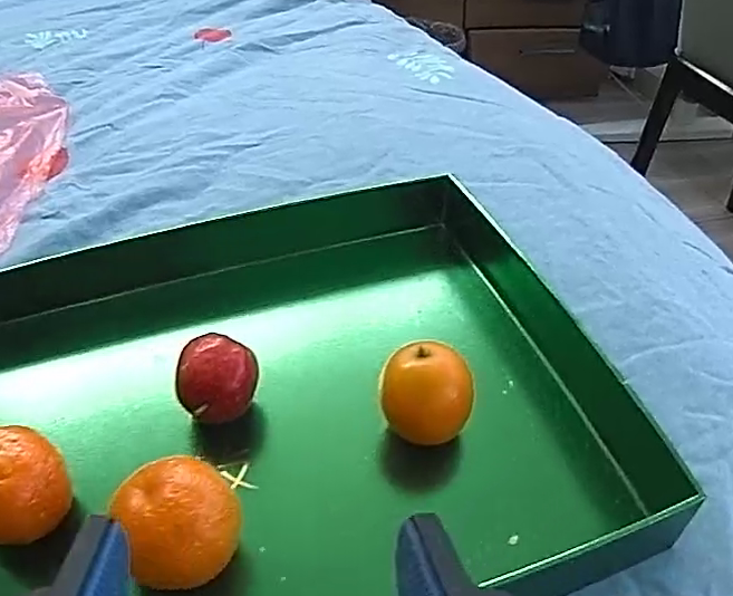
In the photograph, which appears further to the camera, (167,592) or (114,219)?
(114,219)

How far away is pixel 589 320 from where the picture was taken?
0.32m

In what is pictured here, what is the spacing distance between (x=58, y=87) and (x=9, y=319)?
13.26 inches

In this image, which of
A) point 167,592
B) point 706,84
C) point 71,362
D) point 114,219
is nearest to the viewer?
point 167,592

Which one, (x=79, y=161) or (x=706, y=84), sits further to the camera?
(x=706, y=84)

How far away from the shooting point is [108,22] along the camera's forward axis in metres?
0.74

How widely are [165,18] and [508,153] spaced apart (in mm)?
488

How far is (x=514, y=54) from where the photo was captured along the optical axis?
1.70m

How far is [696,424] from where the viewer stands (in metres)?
0.27

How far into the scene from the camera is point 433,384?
248mm

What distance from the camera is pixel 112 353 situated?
30.3 centimetres

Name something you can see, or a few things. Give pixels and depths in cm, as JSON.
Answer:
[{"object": "green tray", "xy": [630, 414], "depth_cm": 24.9}]

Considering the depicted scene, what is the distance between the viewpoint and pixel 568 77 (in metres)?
1.78

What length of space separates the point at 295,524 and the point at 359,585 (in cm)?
3.4

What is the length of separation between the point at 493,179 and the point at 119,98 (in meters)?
0.32

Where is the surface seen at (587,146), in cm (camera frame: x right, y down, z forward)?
(17.0, -11.5, 49.7)

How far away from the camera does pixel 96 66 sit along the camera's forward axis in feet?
2.00

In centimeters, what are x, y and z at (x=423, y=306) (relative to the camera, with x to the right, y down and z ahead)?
(2.8, 0.4, 33.2)
